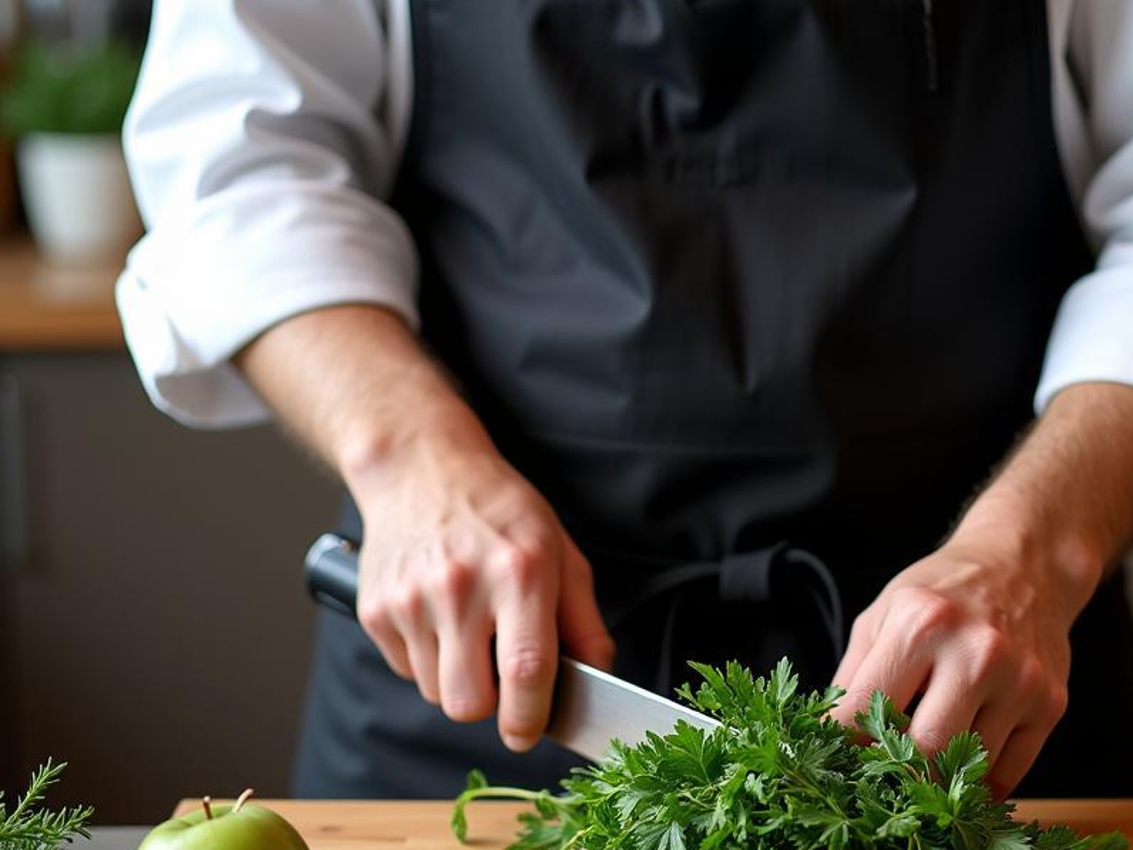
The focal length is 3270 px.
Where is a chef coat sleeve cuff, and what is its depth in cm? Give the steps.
Location: (251, 289)
Edge pixels: (131, 353), (393, 212)
Size in the image = sqrt((393 - 131)^2 + (353 - 212)^2) = 298 px
Physical size ≈ 13.8 cm
Depth = focal length * physical size / size in the image = 3270 * 13.8 / 298 = 151.4 cm
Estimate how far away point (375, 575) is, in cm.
141.7
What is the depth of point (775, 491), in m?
1.519
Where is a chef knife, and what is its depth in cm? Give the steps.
Location: (574, 685)
Edge pixels: (303, 560), (712, 729)
Size in the image = sqrt((712 - 303)^2 + (729 - 560)^2) = 443 px
Physical size ≈ 18.9 cm
Depth = focal length * physical size / size in the image = 3270 * 18.9 / 443 = 139.5 cm
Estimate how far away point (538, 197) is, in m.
1.544
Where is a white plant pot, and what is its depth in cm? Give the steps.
Location: (77, 198)
Edge pixels: (46, 135), (111, 262)
Size in the image = sqrt((111 - 46)^2 + (262 - 135)^2) = 143 px
Physical size ≈ 10.8 cm
Depth = focal length * physical size / size in the image = 3270 * 10.8 / 143 = 247.0 cm
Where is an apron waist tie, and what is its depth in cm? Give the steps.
Location: (740, 588)
Edge pixels: (621, 614), (834, 578)
Size in the image = sqrt((834 - 621)^2 + (614 - 578)^2) = 216 px
Physical size ≈ 9.9 cm
Depth = focal length * physical size / size in the image = 3270 * 9.9 / 216 = 149.9 cm
